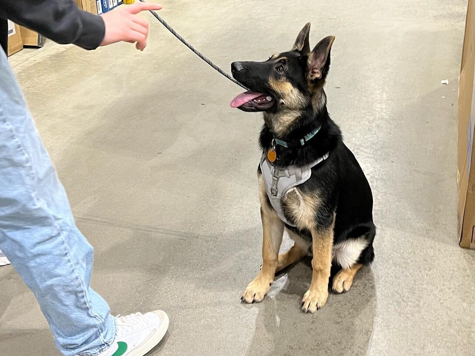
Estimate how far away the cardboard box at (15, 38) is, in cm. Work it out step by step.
Endpoints: (10, 20), (9, 56)
Actual span ≈ 22.7 cm
Span in pixels = √((10 − 9)² + (56 − 20)²) = 36 px
Focal length ≈ 570 px
Depth = focal length × actual span / span in pixels = 570 × 22.7 / 36 = 359.4 cm
